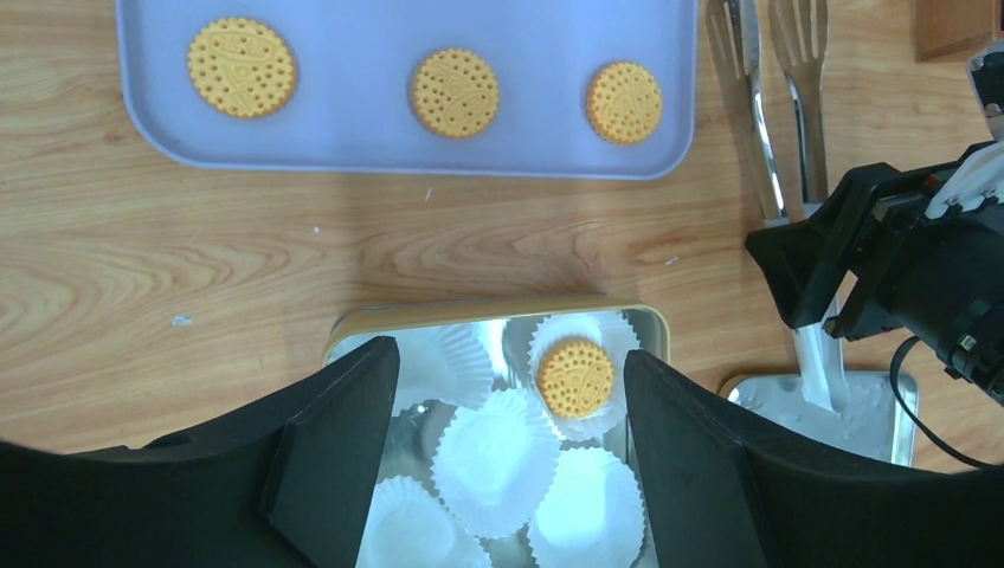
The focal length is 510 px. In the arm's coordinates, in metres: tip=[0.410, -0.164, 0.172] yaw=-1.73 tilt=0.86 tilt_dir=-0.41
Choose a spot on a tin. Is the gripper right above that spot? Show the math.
Tin: pixel (450, 312)
Where the gripper would land: (451, 315)
Offset right in the image ≈ 0.002 m
Offset up in the image ≈ -0.001 m
Image right, in the arm's axes = (cos(yaw), sin(yaw)) = (cos(-1.73), sin(-1.73)) = (-0.159, -0.987)
Image up, in the arm's axes = (-sin(yaw), cos(yaw)) = (0.987, -0.159)
Move = offset right × image right + offset up × image up = 0.002 × (-0.159, -0.987) + (-0.001) × (0.987, -0.159) = (-0.001, -0.002) m
Goal = tip + move = (0.410, -0.164) + (-0.001, -0.002) = (0.409, -0.166) m
Length of the move = √((-0.001)² + (-0.002)²) = 0.002 m
Lined up (within 0.02 m)? 0.002 < 0.02, so yes
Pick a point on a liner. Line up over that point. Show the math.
Liner: pixel (557, 337)
Where the gripper would land: (451, 315)
Offset right in the image ≈ 0.068 m
Offset up in the image ≈ -0.017 m
Image right, in the arm's axes = (cos(yaw), sin(yaw)) = (cos(-1.73), sin(-1.73)) = (-0.159, -0.987)
Image up, in the arm's axes = (-sin(yaw), cos(yaw)) = (0.987, -0.159)
Move = offset right × image right + offset up × image up = 0.068 × (-0.159, -0.987) + (-0.017) × (0.987, -0.159) = (-0.028, -0.064) m
Goal = tip + move = (0.410, -0.164) + (-0.028, -0.064) = (0.382, -0.228) m
Length of the move = √((-0.028)² + (-0.064)²) = 0.070 m
Lined up already (within 0.02 m)? 0.070 ≥ 0.02, so no
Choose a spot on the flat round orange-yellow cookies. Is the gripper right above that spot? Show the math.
Flat round orange-yellow cookies: pixel (240, 65)
Where the gripper would land: (451, 315)
Offset right in the image ≈ -0.103 m
Offset up in the image ≈ 0.121 m
Image right, in the arm's axes = (cos(yaw), sin(yaw)) = (cos(-1.73), sin(-1.73)) = (-0.159, -0.987)
Image up, in the arm's axes = (-sin(yaw), cos(yaw)) = (0.987, -0.159)
Move = offset right × image right + offset up × image up = -0.103 × (-0.159, -0.987) + 0.121 × (0.987, -0.159) = (0.136, 0.082) m
Goal = tip + move = (0.410, -0.164) + (0.136, 0.082) = (0.546, -0.082) m
Length of the move = √(0.136² + 0.082²) = 0.159 m
Lined up (within 0.02 m)? 0.159 ≥ 0.02, so no
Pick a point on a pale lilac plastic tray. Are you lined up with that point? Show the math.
Pale lilac plastic tray: pixel (356, 131)
Where the gripper would land: (451, 315)
Offset right in the image ≈ -0.047 m
Offset up in the image ≈ 0.096 m
Image right, in the arm's axes = (cos(yaw), sin(yaw)) = (cos(-1.73), sin(-1.73)) = (-0.159, -0.987)
Image up, in the arm's axes = (-sin(yaw), cos(yaw)) = (0.987, -0.159)
Move = offset right × image right + offset up × image up = -0.047 × (-0.159, -0.987) + 0.096 × (0.987, -0.159) = (0.102, 0.031) m
Goal = tip + move = (0.410, -0.164) + (0.102, 0.031) = (0.512, -0.133) m
Length of the move = √(0.102² + 0.031²) = 0.107 m
Lined up (within 0.02 m)? 0.107 ≥ 0.02, so no
